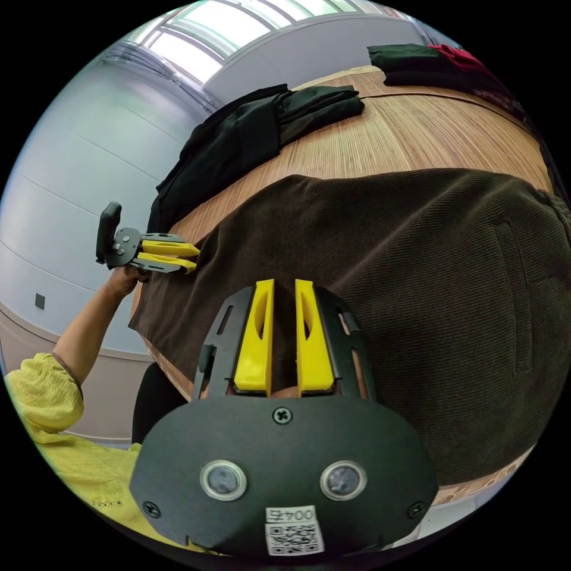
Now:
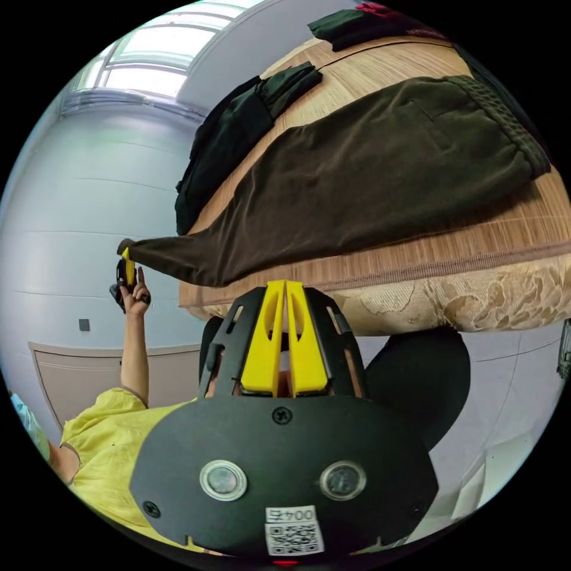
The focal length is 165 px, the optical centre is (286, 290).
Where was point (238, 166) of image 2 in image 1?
[221, 192]
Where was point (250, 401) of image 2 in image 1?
on the gripper
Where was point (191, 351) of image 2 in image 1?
[138, 361]
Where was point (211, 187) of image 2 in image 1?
[187, 205]
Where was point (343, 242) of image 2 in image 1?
hidden
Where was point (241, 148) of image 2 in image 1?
[231, 171]
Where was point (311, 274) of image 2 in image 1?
hidden
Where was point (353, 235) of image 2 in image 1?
hidden
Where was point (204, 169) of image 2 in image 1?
[185, 182]
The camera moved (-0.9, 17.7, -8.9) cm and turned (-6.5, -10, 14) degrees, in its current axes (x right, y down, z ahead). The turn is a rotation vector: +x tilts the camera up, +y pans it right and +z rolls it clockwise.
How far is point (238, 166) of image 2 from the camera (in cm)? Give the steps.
Same point in image 1: (221, 192)
Lens distortion: too large to triangulate
Depth ≈ 51.1 cm
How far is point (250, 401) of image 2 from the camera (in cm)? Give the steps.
Same point in image 1: it moves with the camera, so can't triangulate
Depth ≈ 4.9 cm
